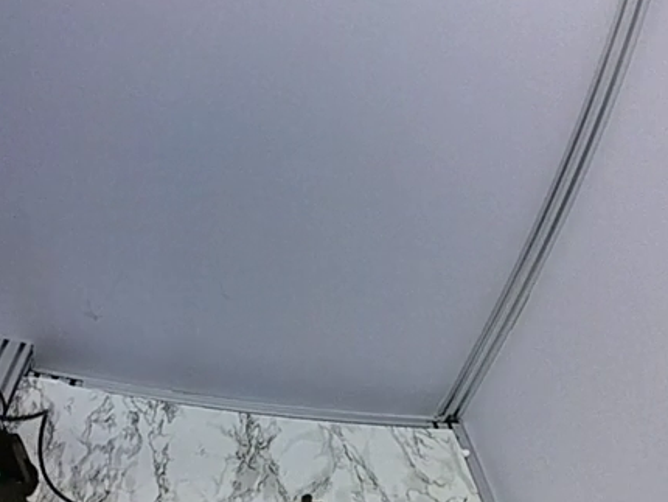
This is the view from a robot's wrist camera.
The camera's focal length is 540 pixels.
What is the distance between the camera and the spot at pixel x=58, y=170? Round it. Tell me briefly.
In this image, the depth of the spot at pixel x=58, y=170 is roughly 62 cm.

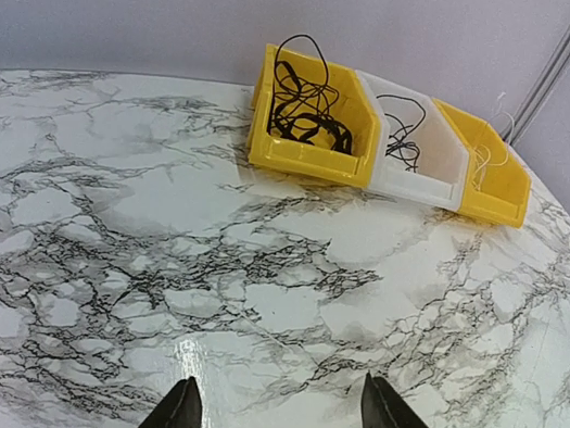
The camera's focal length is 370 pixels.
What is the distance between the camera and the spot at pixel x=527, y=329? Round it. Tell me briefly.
In this image, the depth of the spot at pixel x=527, y=329 is roughly 32 cm.

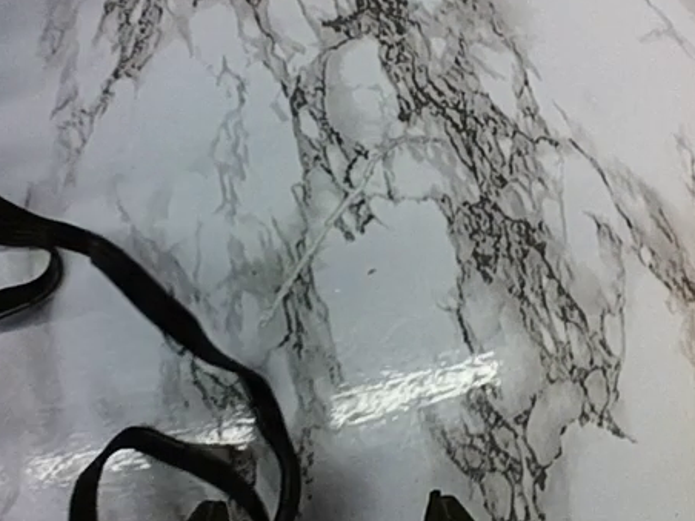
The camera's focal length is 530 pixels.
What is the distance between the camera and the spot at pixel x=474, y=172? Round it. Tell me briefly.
In this image, the depth of the spot at pixel x=474, y=172 is roughly 16 cm.

